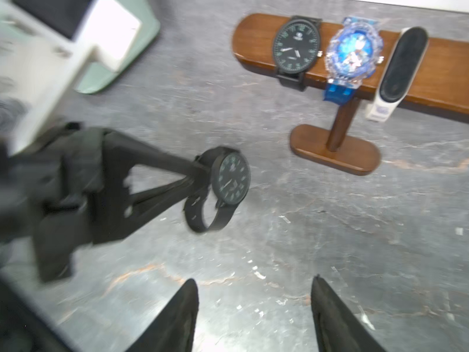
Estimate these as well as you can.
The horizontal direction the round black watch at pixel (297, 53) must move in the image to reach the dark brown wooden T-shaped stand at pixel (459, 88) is right.
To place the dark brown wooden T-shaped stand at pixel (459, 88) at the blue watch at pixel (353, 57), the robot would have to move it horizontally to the left in the image.
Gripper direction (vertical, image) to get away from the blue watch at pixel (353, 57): down.
